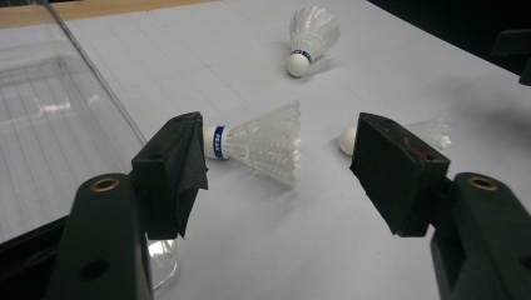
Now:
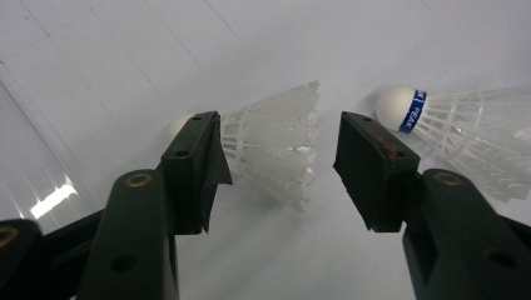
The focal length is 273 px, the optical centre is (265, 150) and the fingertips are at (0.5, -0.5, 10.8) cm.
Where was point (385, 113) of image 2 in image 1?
[345, 145]
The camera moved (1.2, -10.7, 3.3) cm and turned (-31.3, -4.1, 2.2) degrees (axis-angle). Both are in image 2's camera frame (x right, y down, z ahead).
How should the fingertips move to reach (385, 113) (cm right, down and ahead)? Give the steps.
In image 1: (345, 145)
Lens distortion: small
With the camera's turn undone = (345, 145) rotated by (31.3, 4.1, -2.2) degrees = (381, -30)
Shift in y = -30 - 113 = -143 px
Pixels from centre = -30 - 150 = -180 px
Depth = (focal length · move down - pixels from centre · move ahead) / shift = (273 · (-10.7) - (-180) · 3.3) / (-143) = (-2921.1 - (-594)) / (-143) = -2327.1 / (-143) = 16.3 cm
Right of the camera = (x - centre x) · depth / focal length = (385 - 265) · 16.3 / 273 = 7.2 cm
Down from the camera = (y - centre y) · depth / focal length = (113 - 150) · 16.3 / 273 = -2.2 cm
Offset = (right, down, depth) - fingertips = (7.2, -2.2, 16.3) - (0.5, -0.5, 10.8) = (6.7, -1.7, 5.5) cm
Between the fingers? no
